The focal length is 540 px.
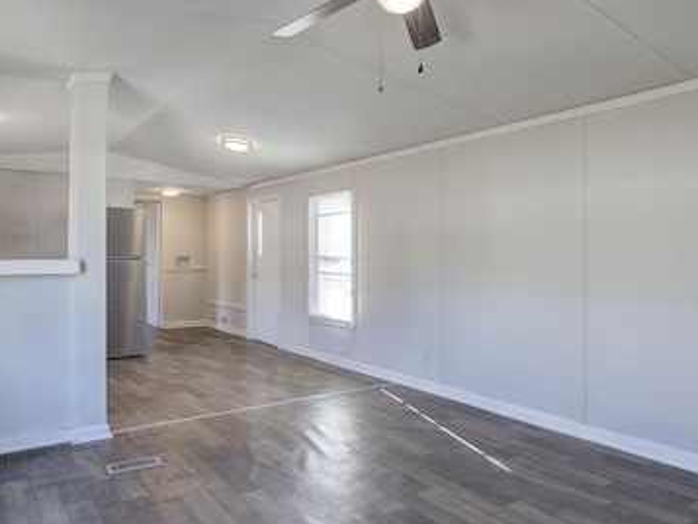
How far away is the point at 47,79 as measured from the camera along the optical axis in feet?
11.6

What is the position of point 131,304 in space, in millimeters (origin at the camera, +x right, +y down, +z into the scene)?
(-2696, 518, 6478)

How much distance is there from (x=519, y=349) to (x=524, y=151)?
1.52m

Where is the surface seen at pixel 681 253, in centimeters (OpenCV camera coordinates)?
(198, -5, 340)

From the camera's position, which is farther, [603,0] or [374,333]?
[374,333]

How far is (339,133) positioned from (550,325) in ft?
7.75

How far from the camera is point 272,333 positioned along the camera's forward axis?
23.9 ft

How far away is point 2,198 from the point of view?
6.16 meters

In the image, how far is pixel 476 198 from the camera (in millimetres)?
4567

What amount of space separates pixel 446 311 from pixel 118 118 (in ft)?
11.2

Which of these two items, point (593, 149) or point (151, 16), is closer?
point (151, 16)

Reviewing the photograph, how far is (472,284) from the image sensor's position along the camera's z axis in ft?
15.2

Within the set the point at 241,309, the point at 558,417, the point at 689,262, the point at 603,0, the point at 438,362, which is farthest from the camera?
the point at 241,309

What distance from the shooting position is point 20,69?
3286 mm

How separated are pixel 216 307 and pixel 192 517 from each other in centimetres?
640

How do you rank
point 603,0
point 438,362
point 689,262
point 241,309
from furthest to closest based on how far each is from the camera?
point 241,309 > point 438,362 > point 689,262 > point 603,0

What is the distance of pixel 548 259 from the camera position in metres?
4.09

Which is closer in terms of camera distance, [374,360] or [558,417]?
[558,417]

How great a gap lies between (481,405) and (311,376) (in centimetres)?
180

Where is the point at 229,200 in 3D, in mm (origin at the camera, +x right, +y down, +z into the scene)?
(-1875, -958, 8247)

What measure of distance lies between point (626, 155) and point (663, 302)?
958 mm

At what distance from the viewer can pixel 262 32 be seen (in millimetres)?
2942

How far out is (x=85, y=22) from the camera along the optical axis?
270 centimetres
